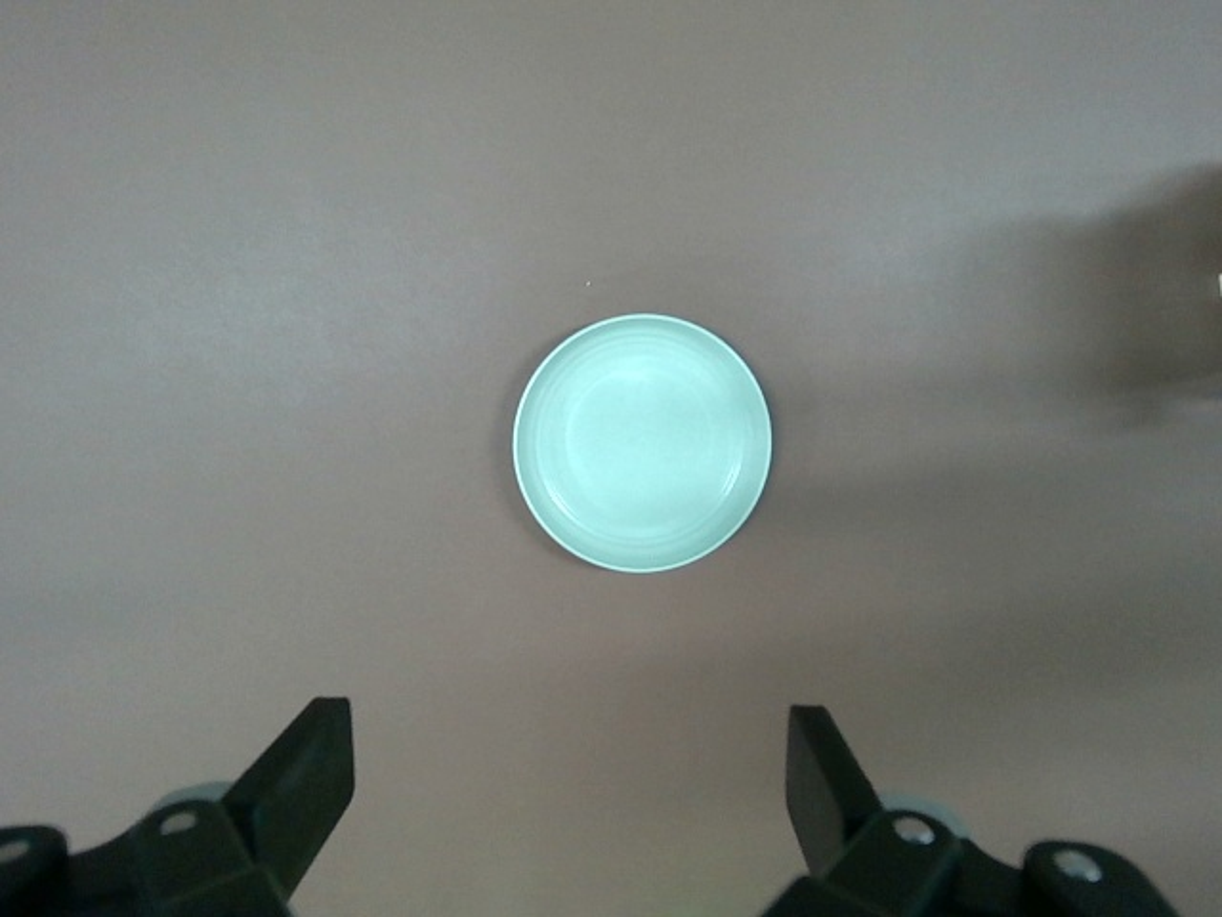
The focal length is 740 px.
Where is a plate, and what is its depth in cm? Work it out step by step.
Location: (642, 428)
Edge pixels: (514, 444), (770, 444)
Apparent size = 770 - 514 = 256 px
Physical size: about 17.9 cm
Distance = focal length * physical size / apparent size = 740 * 17.9 / 256 = 51.7 cm
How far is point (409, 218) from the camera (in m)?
0.512
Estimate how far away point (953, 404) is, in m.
0.527
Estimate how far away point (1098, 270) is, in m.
0.512
